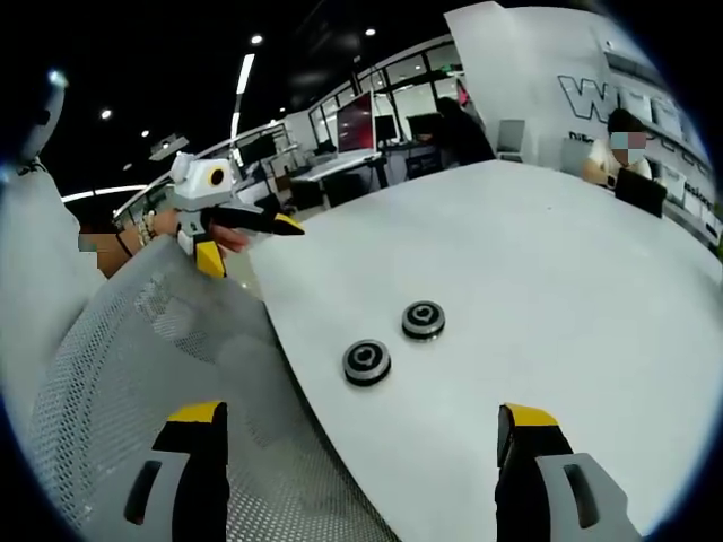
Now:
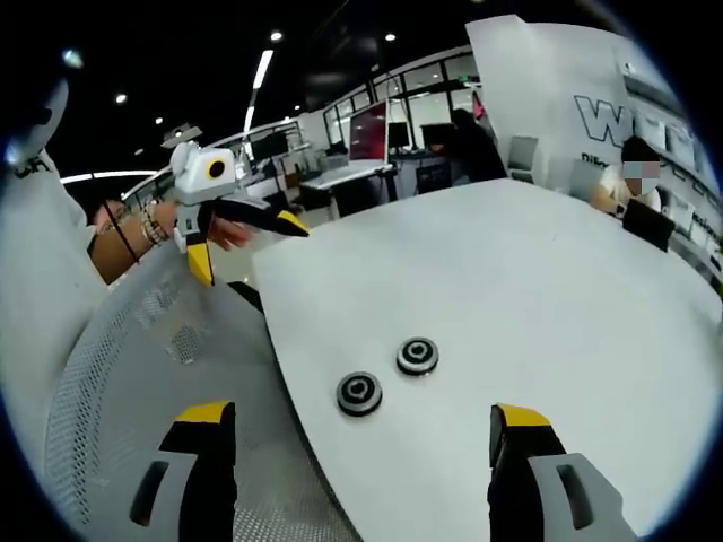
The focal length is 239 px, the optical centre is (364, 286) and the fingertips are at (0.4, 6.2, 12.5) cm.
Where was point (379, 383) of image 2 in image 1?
[386, 349]
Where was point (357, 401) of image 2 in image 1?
[365, 368]
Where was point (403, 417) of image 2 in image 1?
[412, 384]
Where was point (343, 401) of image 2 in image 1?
[350, 370]
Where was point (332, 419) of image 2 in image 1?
[340, 391]
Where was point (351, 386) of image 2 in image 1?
[358, 354]
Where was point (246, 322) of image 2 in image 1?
[247, 311]
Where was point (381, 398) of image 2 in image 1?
[390, 364]
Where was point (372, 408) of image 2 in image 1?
[380, 375]
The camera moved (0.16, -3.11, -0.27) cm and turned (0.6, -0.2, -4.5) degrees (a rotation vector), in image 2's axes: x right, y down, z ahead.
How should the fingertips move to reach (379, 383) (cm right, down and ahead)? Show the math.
In image 1: (386, 349)
Lens distortion: too large to triangulate
Depth ≈ 21.0 cm
Right of the camera ≈ 1.4 cm
Down from the camera ≈ 9.0 cm
Offset = (right, down, depth) − fingertips = (1.4, 9.0, 21.0) − (0.4, 6.2, 12.5) = (1.0, 2.8, 8.5) cm
Between the fingers? no
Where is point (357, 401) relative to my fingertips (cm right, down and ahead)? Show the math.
In image 1: (365, 368)
Lens distortion: too large to triangulate
Depth ≈ 19.7 cm
Right of the camera ≈ -0.6 cm
Down from the camera ≈ 10.3 cm
Offset = (right, down, depth) − fingertips = (-0.6, 10.3, 19.7) − (0.4, 6.2, 12.5) = (-1.0, 4.1, 7.2) cm
Between the fingers? no
